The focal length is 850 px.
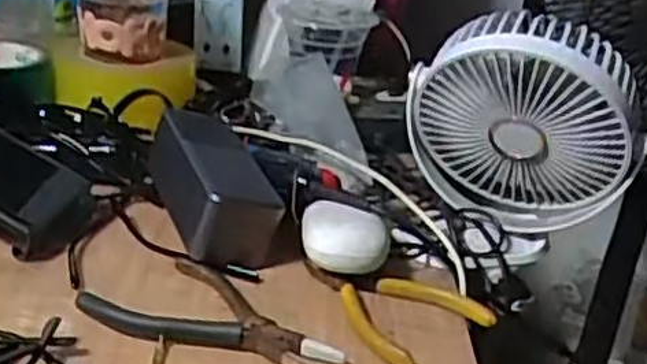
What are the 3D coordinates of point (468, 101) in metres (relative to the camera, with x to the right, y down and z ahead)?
(0.096, -0.053, 0.568)

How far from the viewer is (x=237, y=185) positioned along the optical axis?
537 millimetres

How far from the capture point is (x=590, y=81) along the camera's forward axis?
0.522 metres

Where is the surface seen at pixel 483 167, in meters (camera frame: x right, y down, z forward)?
(0.116, -0.010, 0.620)

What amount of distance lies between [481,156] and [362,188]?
0.095 meters

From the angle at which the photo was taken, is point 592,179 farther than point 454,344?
Yes

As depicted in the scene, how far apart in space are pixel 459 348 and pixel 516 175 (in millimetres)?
176

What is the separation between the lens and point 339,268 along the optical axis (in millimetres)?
527

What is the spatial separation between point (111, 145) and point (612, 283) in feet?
2.473

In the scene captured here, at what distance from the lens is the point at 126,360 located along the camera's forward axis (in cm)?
46.0

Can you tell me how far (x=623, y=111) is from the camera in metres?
0.532

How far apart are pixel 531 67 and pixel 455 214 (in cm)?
13.3

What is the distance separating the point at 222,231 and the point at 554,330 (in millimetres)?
1075

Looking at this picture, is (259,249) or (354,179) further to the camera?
(354,179)

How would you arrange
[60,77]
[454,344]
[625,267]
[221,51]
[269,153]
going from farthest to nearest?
[625,267] > [221,51] > [60,77] > [269,153] > [454,344]

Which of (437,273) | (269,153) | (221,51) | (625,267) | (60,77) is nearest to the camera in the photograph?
(437,273)

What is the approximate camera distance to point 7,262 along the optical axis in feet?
1.744

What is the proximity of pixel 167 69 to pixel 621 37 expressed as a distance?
1.894 ft

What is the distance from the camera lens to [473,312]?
51.4 centimetres

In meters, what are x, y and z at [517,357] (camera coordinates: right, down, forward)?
(0.346, 0.315, 1.515)

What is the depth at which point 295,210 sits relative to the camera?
59.4cm

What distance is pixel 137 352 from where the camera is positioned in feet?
1.529

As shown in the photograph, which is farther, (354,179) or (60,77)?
(60,77)
